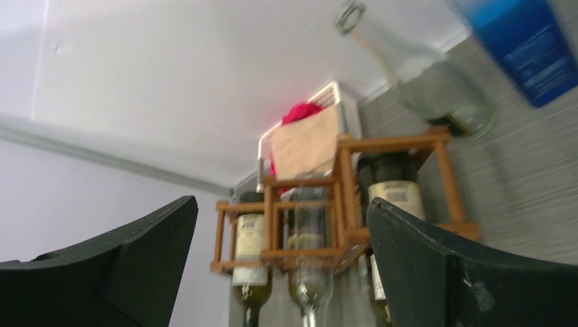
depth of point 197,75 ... 62.3cm
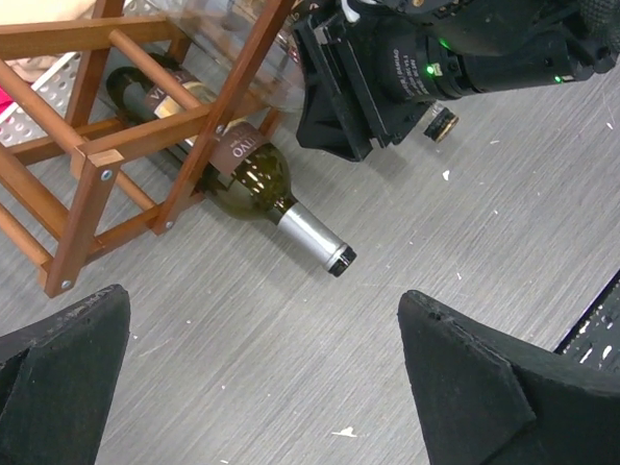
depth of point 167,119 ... 28.5cm
